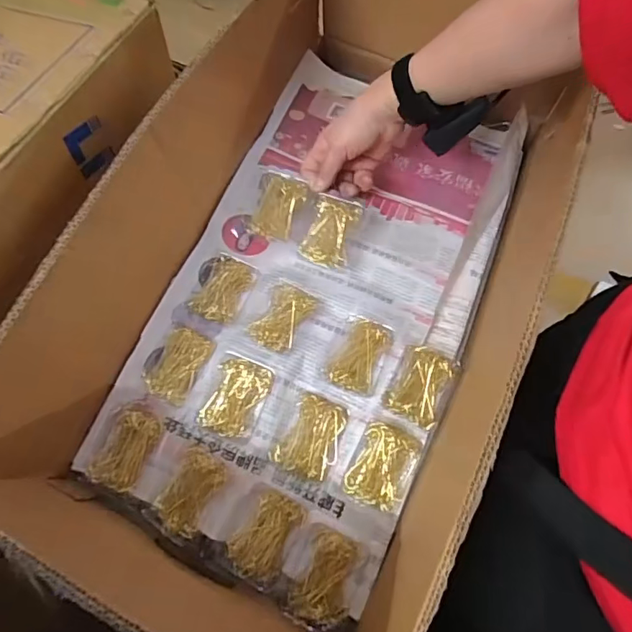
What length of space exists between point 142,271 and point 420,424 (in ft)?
1.03

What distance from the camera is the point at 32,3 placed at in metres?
0.53

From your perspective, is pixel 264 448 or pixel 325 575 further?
pixel 264 448

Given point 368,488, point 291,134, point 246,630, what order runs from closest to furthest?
1. point 246,630
2. point 368,488
3. point 291,134

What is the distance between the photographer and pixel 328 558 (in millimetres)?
466

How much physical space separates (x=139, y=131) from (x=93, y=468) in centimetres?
31.9

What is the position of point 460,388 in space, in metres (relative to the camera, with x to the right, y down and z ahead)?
(0.144, 0.069, 0.496)

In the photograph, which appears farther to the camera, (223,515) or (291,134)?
(291,134)

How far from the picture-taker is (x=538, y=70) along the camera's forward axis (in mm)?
363

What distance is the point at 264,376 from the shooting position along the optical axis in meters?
0.50

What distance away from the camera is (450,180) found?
1.903ft

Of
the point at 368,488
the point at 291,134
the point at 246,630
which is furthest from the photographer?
the point at 291,134

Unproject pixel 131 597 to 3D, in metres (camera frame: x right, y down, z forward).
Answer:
(-0.141, 0.212, 0.416)

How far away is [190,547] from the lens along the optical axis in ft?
1.64

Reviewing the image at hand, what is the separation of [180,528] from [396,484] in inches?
7.99

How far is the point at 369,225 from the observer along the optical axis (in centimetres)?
56.3

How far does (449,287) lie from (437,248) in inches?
1.95

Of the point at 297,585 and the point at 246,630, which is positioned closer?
the point at 246,630

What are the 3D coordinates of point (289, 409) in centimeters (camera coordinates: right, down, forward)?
(-2.6, 9.2, 52.1)

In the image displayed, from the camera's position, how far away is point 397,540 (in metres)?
0.46

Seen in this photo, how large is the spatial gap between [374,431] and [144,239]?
0.961ft

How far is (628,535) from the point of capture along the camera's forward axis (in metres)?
0.33

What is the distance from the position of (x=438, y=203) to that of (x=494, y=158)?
0.302 ft
